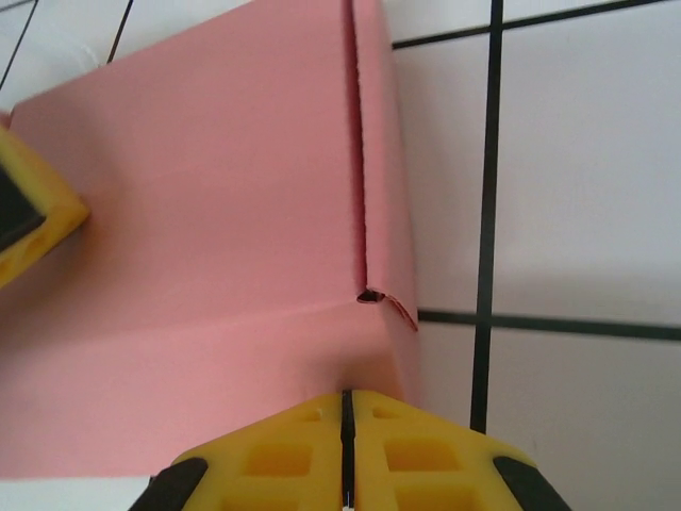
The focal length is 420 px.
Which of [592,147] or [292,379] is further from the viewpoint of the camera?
[592,147]

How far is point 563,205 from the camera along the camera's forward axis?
0.380 ft

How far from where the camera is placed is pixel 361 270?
0.09m

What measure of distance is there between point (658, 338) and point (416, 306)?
58mm

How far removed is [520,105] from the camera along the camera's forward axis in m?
0.13

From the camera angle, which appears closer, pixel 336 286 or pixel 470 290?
pixel 336 286

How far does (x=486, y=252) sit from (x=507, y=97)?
52mm

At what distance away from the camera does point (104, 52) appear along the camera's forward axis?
0.764ft

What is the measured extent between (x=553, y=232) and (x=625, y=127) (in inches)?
1.42

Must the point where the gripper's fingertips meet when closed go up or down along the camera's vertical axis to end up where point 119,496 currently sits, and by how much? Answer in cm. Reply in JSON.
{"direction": "down", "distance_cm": 4.5}

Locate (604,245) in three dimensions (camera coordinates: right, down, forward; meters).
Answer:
(0.069, -0.004, 0.109)

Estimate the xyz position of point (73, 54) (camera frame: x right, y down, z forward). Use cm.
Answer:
(-15.7, -12.1, 24.5)

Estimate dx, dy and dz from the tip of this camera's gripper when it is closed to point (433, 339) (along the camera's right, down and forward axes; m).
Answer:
(0.024, -0.012, 0.025)

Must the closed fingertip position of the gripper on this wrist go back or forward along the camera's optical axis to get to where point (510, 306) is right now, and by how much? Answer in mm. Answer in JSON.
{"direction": "forward", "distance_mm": 20}

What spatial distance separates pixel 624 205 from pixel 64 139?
0.17m

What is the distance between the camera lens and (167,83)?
13.4 cm

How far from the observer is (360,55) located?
0.362ft

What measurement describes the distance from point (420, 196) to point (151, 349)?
0.293ft

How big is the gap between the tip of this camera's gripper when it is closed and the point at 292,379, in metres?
0.01

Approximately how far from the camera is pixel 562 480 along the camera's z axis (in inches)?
3.81

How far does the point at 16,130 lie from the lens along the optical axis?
0.519 feet

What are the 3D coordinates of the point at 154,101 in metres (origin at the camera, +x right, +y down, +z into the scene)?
(-0.059, -0.050, 0.133)

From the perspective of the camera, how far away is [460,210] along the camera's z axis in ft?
0.42

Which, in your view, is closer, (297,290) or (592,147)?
(297,290)

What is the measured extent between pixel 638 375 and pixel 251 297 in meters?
0.09
